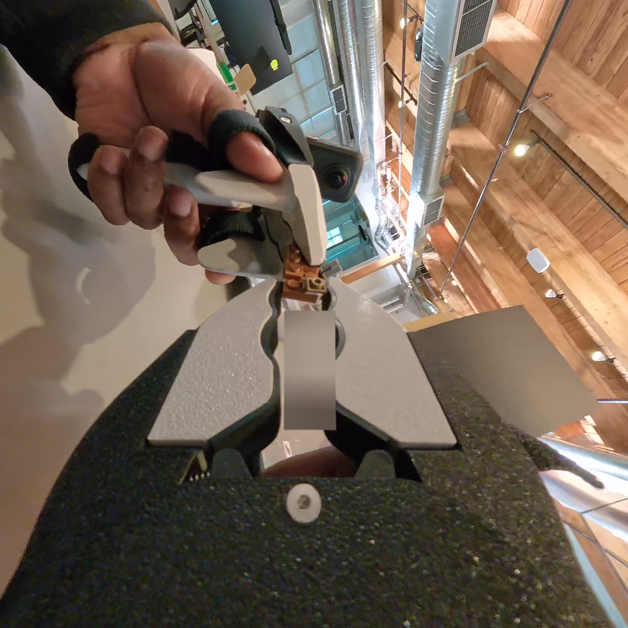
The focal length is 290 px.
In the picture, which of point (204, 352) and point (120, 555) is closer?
point (120, 555)

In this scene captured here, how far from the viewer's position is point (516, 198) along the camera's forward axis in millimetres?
3502

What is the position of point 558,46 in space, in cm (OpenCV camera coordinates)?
(204.0, -225.4, 244.8)

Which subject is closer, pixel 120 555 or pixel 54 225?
pixel 120 555

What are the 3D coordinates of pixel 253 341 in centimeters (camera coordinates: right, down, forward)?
(-1.9, 0.8, 8.9)

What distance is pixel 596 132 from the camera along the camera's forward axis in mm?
2214

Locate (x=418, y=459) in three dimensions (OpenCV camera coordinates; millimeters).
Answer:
(21, 30, 63)

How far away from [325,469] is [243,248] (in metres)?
0.13

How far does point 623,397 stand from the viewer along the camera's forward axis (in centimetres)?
363.9

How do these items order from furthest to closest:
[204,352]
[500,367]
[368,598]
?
[500,367] → [204,352] → [368,598]

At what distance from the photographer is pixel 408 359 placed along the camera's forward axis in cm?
8.6

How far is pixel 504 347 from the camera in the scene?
2.400 ft

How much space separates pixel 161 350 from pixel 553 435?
5777mm

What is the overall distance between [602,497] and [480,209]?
395.7 cm

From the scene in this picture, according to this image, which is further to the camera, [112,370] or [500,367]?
[500,367]

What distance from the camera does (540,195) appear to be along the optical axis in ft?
11.26

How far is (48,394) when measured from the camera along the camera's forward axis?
0.13 m

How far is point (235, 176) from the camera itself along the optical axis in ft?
0.47

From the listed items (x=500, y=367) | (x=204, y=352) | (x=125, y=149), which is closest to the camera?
(x=204, y=352)

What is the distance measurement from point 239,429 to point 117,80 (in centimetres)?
21.3

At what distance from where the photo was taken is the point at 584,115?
7.450 feet

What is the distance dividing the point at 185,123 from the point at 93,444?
172mm

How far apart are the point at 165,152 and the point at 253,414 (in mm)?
152
